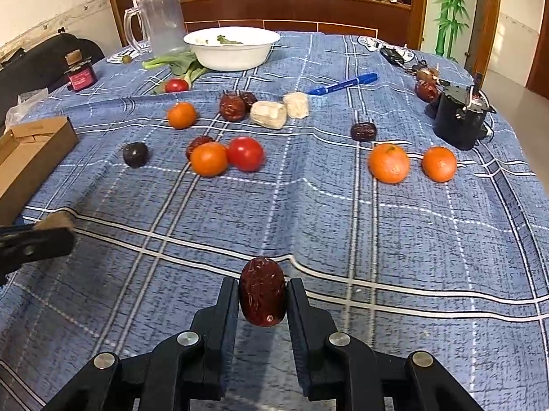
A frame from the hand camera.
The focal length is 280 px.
Q: Pushing the dark plum in a straight line until it touches the red date: which way does the dark plum travel in the camera's view, right or left?
A: right
Q: To nest the dark plum onto the red date, which horizontal direction must the dark plum move as the camera sees it: left or right?
A: right
